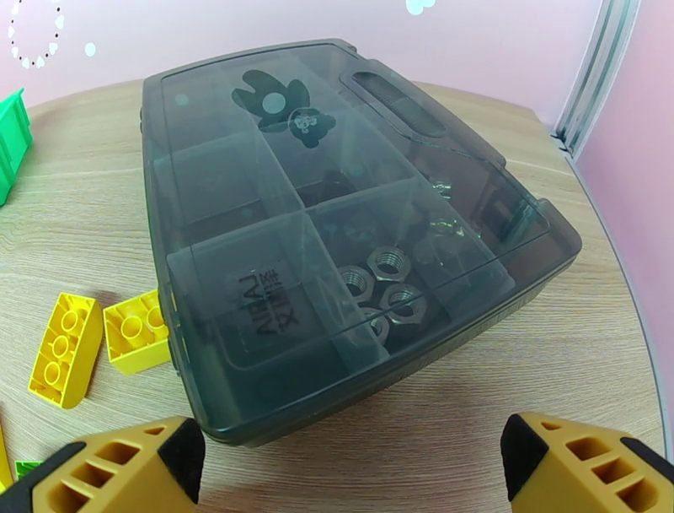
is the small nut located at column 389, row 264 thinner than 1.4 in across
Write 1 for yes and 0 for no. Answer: 1
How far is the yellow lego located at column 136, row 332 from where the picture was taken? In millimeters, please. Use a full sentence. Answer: The yellow lego located at column 136, row 332 appears at a camera distance of 148 mm.
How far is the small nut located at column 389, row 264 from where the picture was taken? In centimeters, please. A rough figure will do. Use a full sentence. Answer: The small nut located at column 389, row 264 sits 14 cm from the camera.
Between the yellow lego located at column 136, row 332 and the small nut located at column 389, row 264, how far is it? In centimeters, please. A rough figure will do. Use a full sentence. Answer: The real-world distance between the small nut located at column 389, row 264 and the yellow lego located at column 136, row 332 is approximately 12 cm.
